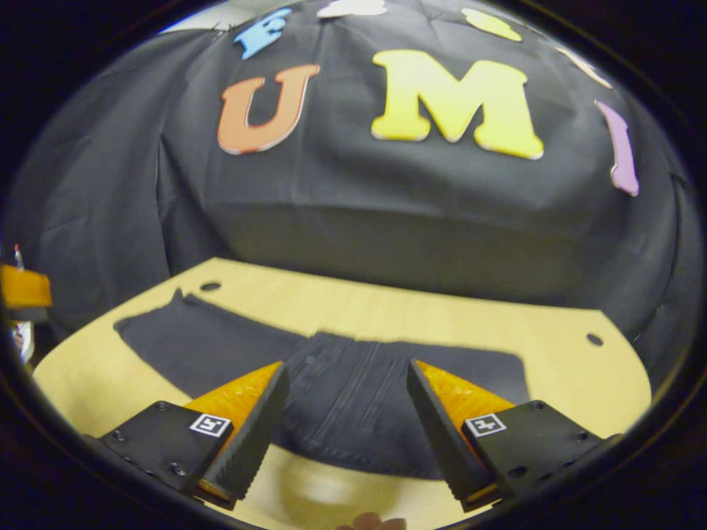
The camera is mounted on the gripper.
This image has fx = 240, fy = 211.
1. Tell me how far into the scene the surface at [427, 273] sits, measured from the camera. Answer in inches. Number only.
21.2
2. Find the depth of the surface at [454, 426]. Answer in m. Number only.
0.068
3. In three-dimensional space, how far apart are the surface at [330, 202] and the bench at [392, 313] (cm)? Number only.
31.2
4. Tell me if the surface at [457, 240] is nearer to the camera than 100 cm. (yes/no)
yes
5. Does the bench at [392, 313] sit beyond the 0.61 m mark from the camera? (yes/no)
no
